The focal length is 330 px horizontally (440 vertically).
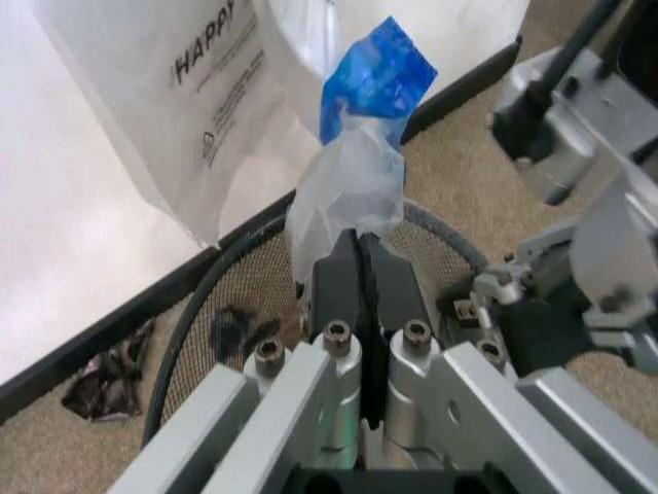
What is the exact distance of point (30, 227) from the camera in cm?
31.5

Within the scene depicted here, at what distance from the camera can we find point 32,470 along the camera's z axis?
0.416 metres

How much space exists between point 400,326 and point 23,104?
321 mm

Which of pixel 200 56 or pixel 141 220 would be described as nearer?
pixel 200 56

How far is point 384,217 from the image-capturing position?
157mm

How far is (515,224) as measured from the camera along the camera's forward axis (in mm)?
536

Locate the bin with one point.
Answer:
(206,308)

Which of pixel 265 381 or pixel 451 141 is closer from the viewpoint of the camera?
pixel 265 381

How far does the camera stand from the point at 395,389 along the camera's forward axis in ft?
0.296

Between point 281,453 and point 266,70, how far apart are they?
33.0cm

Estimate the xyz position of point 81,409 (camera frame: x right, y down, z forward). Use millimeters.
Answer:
(-327, 161, 439)

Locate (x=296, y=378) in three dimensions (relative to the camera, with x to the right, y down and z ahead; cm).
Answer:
(-0.7, 2.1, 7.3)

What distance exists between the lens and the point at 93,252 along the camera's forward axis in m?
0.371

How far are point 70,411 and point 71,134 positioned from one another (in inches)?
11.97

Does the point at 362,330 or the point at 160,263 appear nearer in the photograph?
the point at 362,330

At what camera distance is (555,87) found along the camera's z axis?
0.395 ft

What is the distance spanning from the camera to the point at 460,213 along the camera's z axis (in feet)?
1.792

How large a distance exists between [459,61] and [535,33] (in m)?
0.294
